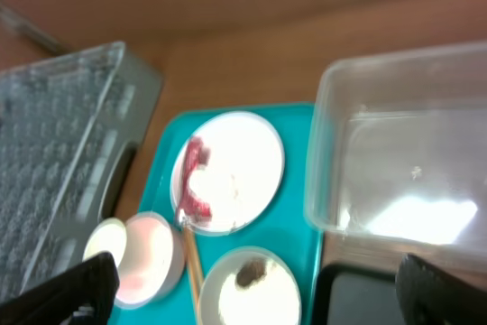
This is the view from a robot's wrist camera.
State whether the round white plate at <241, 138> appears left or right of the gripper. Left
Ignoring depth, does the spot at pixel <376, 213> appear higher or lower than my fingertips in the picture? Higher
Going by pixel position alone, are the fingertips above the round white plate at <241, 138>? No
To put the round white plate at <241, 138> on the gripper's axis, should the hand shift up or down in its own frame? Down
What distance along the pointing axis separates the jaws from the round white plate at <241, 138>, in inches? 14in
